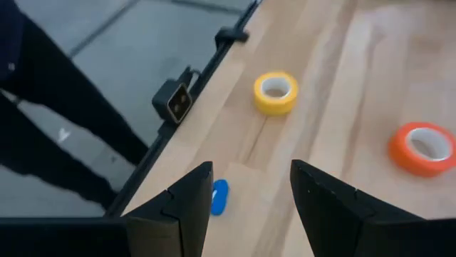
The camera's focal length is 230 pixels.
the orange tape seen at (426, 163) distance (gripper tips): 25.1 centimetres
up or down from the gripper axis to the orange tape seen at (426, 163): down
